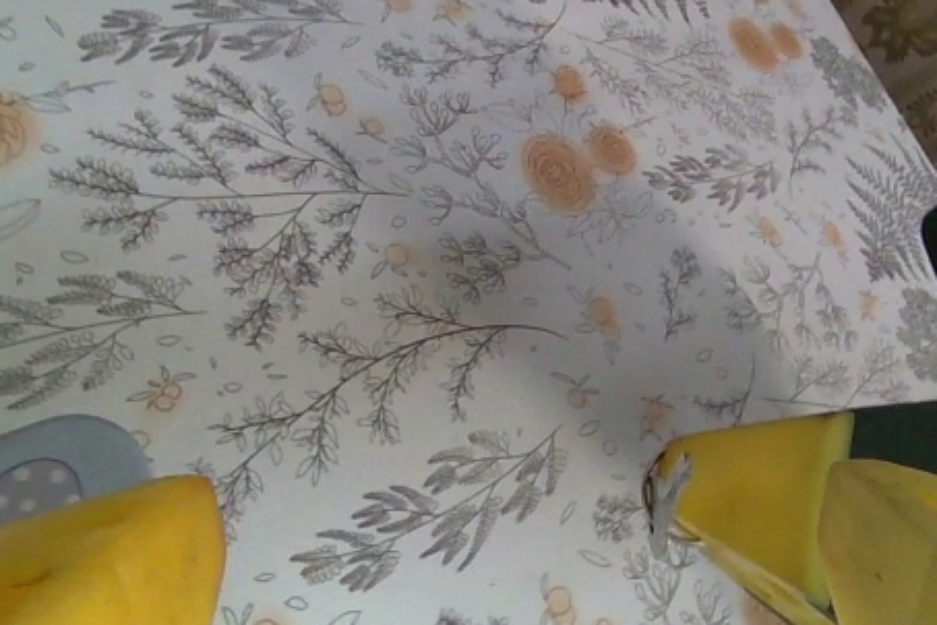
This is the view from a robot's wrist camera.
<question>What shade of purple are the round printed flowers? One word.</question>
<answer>Orange</answer>
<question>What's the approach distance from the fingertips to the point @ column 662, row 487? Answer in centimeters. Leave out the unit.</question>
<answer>5.3</answer>
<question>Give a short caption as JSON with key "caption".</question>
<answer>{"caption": "Yellow objects at the edges of a white surface printed with leafy sprigs and orange flowers"}</answer>
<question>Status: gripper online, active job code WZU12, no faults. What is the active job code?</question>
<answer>WZU12</answer>
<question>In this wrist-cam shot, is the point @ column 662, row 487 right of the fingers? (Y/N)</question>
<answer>Y</answer>
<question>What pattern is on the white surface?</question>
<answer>Leafy sprigs and orange flowers</answer>
